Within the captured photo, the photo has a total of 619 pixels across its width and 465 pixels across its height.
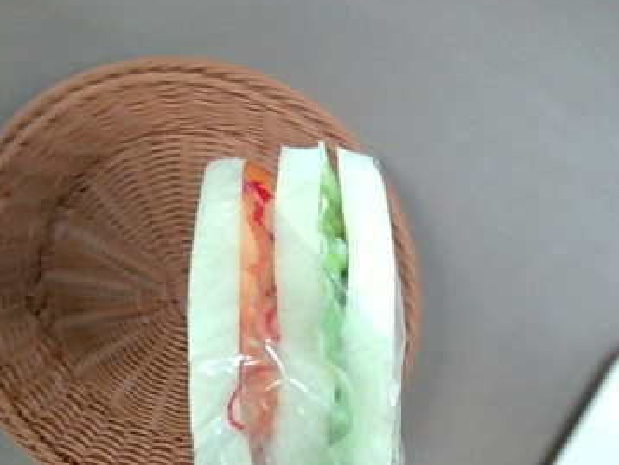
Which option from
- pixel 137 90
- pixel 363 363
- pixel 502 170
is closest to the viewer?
pixel 363 363

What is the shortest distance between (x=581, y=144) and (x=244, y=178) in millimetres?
351

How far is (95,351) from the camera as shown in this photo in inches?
18.69

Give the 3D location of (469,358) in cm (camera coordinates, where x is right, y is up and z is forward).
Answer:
(11.5, -9.0, 46.6)

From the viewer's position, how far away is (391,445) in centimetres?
12.8

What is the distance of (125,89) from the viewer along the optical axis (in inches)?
16.49

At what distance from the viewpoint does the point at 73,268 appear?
18.57 inches

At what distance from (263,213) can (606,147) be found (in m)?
0.363

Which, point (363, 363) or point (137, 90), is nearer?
point (363, 363)

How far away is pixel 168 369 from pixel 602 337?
30.7 centimetres

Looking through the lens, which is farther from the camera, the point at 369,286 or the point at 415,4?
the point at 415,4

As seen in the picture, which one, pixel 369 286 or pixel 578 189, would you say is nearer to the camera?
pixel 369 286

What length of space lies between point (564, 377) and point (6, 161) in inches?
15.44

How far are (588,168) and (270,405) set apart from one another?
37.9 cm

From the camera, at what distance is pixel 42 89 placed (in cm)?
47.2

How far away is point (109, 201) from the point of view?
0.464m

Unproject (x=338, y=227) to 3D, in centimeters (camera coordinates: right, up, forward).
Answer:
(0.6, 0.1, 14.5)

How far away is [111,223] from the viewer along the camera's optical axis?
466 millimetres

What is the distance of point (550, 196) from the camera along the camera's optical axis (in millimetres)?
447

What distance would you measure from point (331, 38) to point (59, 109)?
17.2 centimetres

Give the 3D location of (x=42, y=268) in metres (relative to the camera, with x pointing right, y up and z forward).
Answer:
(-0.179, -0.026, 0.472)

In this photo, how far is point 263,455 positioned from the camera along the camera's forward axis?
0.407 ft

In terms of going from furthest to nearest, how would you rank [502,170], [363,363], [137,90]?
1. [502,170]
2. [137,90]
3. [363,363]
